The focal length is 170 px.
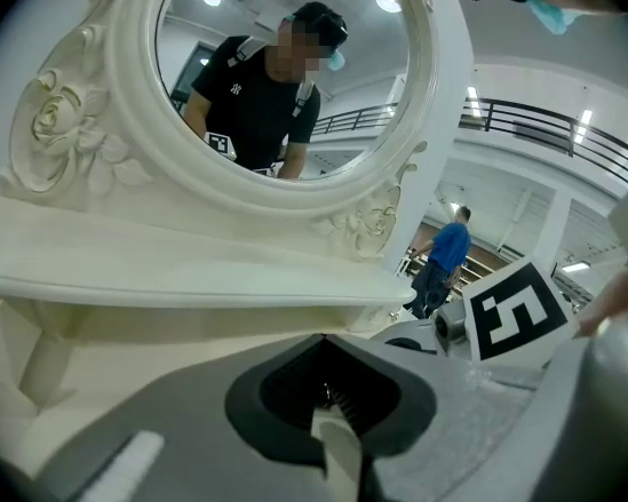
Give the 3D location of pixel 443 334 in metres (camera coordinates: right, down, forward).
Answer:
(0.096, 0.063, 0.104)

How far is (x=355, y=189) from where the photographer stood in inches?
10.63

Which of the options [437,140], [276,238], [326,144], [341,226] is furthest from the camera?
[326,144]

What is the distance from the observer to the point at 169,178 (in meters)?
0.144

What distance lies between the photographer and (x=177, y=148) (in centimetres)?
13.0

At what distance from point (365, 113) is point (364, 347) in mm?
5294

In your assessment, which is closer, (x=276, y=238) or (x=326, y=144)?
(x=276, y=238)

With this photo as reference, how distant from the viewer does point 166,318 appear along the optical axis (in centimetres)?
16.2

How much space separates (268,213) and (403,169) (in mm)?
290

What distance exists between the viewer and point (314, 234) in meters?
0.288

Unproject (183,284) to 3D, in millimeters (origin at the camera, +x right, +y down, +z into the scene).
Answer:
(-99, 25, 114)

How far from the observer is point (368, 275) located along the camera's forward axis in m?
0.331

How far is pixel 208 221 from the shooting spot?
0.194 m

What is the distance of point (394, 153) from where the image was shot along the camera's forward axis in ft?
0.952

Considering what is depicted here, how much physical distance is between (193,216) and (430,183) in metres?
0.663

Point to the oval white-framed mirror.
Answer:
[358,92]

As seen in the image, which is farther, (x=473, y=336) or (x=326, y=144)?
(x=326, y=144)

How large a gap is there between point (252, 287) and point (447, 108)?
734 millimetres
